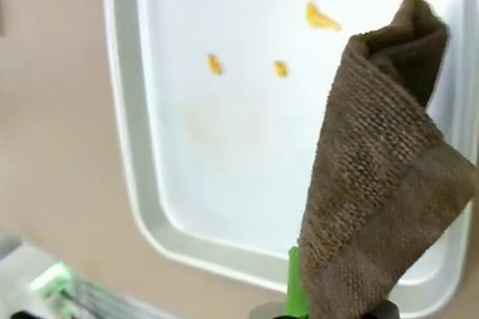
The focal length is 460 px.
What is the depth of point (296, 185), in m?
0.36
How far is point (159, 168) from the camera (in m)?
0.42
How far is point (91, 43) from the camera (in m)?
0.42
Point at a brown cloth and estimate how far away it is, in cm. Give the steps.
Pixel: (390, 184)
Edge pixels: (316, 156), (475, 188)
Span in pixels = sqrt((475 - 316)^2 + (188 - 156)^2) = 162 px
Actual span: about 3.8 cm
Depth = focal length * actual span / span in pixels = 460 * 3.8 / 162 = 10.8 cm
